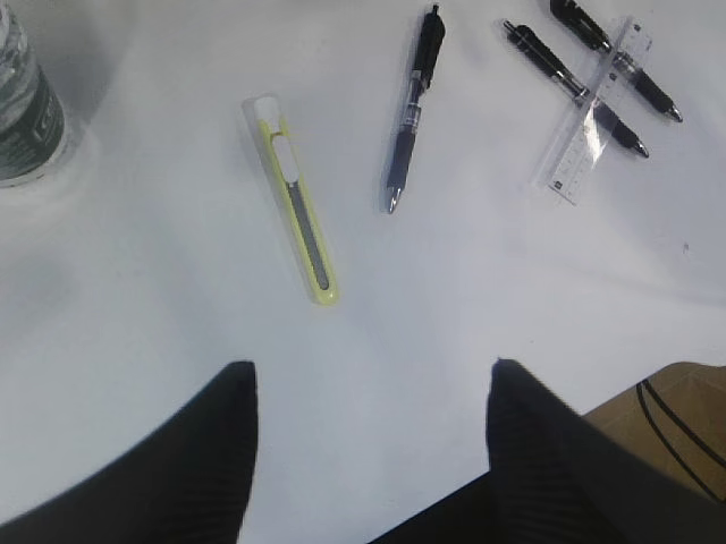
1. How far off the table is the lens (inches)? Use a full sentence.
The lens's height over the table is 12.9 inches.
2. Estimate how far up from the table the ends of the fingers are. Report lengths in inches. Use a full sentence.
The tool tip's height over the table is 8.3 inches.
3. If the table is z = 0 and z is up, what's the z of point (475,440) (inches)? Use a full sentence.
Measured up from the table, point (475,440) is at 0.0 inches.
